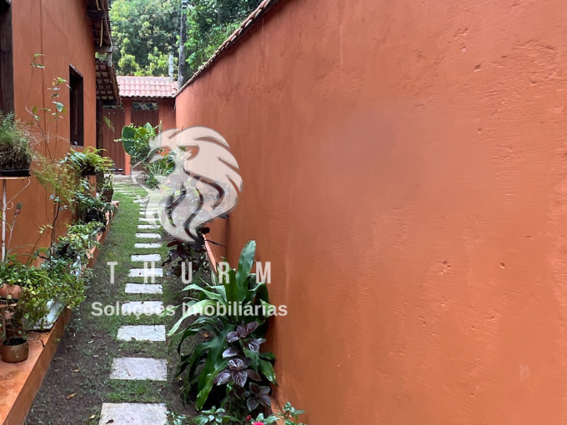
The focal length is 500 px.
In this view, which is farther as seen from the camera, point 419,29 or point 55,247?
point 55,247

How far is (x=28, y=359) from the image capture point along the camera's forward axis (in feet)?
9.03

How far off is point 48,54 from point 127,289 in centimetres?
239

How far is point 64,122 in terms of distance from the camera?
531 centimetres

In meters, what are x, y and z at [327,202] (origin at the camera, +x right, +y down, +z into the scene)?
(0.14, -0.03, 1.96)

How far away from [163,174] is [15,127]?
492cm

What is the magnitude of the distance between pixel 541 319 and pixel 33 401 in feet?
8.97

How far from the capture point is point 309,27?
2236mm

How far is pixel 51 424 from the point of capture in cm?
256

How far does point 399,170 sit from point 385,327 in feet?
1.40

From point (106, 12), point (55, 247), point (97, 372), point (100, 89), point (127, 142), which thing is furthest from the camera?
point (127, 142)

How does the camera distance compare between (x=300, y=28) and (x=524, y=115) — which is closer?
(x=524, y=115)

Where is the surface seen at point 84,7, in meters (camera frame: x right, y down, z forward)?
(-2.82, -2.87, 6.65)

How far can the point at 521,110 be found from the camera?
0.99 meters

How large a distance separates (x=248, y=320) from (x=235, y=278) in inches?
10.3

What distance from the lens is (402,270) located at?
137 cm

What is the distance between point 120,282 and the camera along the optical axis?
16.5 ft

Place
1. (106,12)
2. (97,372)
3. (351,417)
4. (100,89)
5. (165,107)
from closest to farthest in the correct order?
(351,417)
(97,372)
(106,12)
(100,89)
(165,107)

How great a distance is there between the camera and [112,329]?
3.93 meters

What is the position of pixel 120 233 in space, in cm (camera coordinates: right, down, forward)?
(-244, 32, 705)

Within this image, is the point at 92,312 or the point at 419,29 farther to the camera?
the point at 92,312

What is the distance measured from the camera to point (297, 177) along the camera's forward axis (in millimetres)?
2365

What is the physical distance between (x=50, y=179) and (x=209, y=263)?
1959 millimetres
